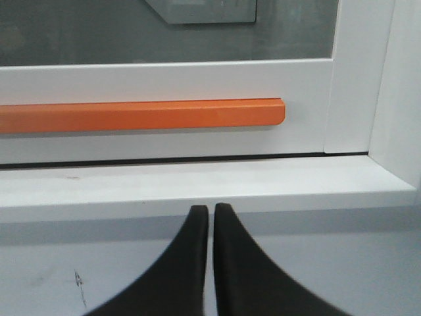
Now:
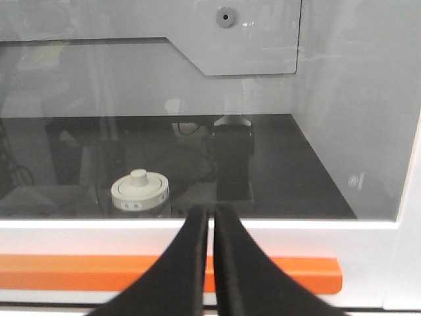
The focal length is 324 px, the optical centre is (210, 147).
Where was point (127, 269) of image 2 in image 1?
[84, 109]
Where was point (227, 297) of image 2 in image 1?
on the gripper
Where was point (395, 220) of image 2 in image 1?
[330, 57]
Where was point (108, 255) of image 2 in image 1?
[64, 104]
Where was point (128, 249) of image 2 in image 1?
[84, 98]
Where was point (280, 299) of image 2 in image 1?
on the gripper
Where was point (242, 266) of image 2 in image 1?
on the gripper
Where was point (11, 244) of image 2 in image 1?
out of view
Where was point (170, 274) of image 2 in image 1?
on the gripper
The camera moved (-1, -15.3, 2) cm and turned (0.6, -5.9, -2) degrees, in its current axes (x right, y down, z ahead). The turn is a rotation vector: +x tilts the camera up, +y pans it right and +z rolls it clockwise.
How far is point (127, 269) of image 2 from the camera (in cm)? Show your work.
Same point in image 1: (84, 109)
Lens distortion: small
Without the rotation = (84, 109) rotated by (-0.6, 5.9, 2) degrees = (122, 110)
Disparity in y = 110 - 269 = -159 px
Pixels from centre = 110 - 147 = -37 px
Depth = (focal length * move down - pixels from centre * move ahead) / disparity = (324 * (-15.3) - (-37) * 2) / (-159) = (-4957.2 - (-74)) / (-159) = -4883.2 / (-159) = 30.7 cm
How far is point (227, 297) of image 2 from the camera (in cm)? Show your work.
Same point in image 1: it moves with the camera, so can't triangulate
Estimated depth ~ 6.8 cm
